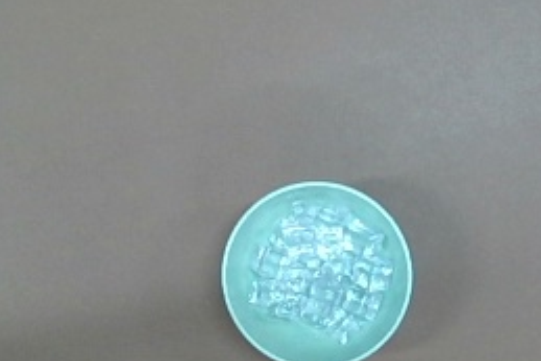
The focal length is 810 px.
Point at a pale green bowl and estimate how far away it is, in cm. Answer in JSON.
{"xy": [318, 274], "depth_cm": 59.5}
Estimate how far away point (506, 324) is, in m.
0.630
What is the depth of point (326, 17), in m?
0.593
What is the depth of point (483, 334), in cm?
63.1
